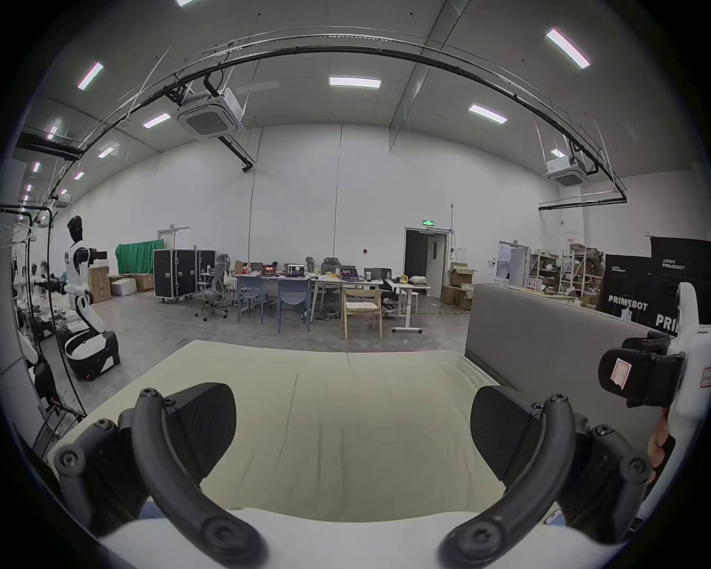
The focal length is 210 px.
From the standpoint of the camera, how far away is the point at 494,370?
985 millimetres

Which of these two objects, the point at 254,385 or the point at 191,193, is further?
the point at 191,193

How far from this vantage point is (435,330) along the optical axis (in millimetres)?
3396

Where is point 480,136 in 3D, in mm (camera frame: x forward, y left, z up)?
(5130, -4208, 5024)

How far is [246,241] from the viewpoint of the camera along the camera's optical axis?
571.6cm

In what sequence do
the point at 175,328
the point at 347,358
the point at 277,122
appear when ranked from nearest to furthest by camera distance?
the point at 347,358 → the point at 175,328 → the point at 277,122

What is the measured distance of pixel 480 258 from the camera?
6.461m

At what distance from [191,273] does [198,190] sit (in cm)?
319.5

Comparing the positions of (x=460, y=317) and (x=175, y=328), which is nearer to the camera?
(x=175, y=328)

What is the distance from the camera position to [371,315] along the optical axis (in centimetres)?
425.8

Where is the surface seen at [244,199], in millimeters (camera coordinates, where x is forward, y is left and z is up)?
(5552, 3406, 2639)

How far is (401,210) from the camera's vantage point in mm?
6014

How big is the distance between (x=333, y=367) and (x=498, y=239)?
7.821m

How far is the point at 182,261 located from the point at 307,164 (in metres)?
4.437

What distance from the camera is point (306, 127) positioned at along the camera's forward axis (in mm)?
5416

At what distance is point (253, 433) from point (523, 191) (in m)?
10.248

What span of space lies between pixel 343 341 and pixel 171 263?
14.257 feet

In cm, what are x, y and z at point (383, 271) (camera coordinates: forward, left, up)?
(395.9, -52.8, 26.7)

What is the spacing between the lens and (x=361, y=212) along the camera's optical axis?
5.917 metres

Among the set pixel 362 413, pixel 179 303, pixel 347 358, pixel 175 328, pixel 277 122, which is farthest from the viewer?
pixel 277 122

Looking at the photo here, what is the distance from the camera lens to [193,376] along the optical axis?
830 millimetres

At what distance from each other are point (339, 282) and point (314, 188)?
12.294 ft
